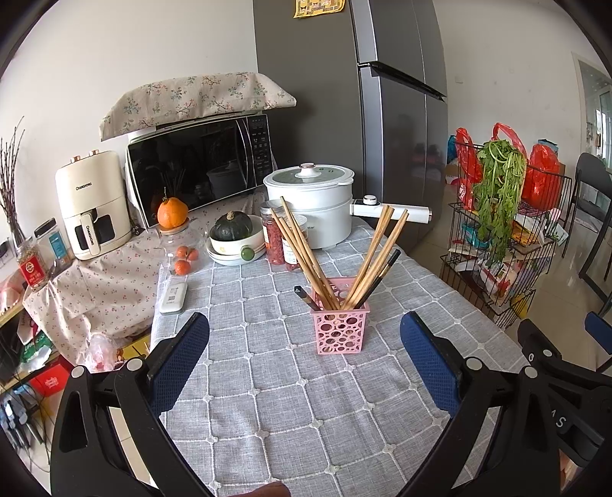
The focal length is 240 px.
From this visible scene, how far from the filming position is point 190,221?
1.879ft

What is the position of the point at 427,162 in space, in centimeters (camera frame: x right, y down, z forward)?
(55.4, -39.8, 92.3)

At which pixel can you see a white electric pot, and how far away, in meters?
[312, 203], 0.528 meters

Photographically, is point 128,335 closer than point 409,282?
No

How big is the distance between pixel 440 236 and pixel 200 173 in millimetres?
1255

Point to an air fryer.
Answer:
(92, 203)

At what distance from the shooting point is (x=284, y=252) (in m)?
0.534

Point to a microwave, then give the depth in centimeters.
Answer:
[199,164], 60.3 centimeters

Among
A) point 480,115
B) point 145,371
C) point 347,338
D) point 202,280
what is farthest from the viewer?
point 480,115

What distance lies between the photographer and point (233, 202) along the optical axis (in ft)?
2.473

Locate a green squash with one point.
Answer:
[233,237]

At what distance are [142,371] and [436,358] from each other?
11.0cm

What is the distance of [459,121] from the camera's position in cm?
195.5

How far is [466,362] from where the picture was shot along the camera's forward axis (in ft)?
0.215

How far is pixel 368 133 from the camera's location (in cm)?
64.4

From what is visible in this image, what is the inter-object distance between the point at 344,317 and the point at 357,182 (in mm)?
570

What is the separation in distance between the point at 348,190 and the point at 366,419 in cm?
48.8

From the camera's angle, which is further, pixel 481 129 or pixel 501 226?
pixel 481 129

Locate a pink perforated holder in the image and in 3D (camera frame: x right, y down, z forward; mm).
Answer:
(339, 329), at (47, 111, 313)

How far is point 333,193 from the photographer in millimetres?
529

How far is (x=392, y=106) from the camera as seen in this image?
1.988ft

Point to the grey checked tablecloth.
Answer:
(268, 401)

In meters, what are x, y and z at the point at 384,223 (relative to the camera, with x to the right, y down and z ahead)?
(0.109, -0.037, 0.311)
